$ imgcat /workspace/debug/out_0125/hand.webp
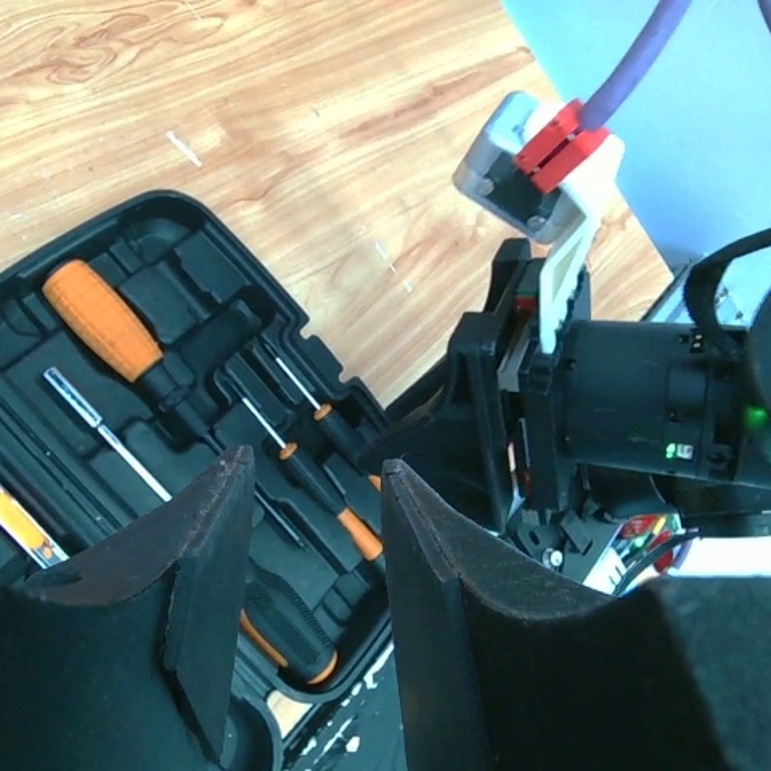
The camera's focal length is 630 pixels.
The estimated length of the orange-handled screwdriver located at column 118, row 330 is 10.4 cm.
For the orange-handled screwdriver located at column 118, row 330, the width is 2.3 cm.
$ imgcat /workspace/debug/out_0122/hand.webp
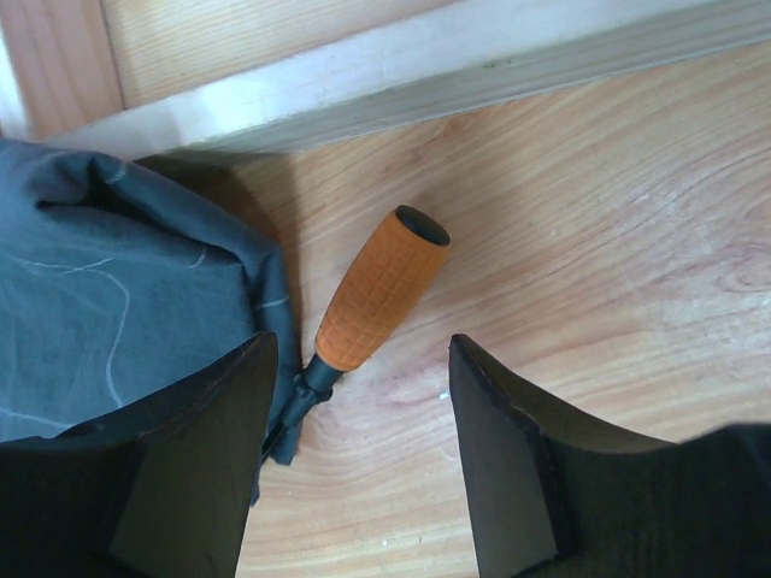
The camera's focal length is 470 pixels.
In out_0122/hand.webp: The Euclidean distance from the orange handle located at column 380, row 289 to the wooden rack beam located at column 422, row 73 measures 7.0 cm.
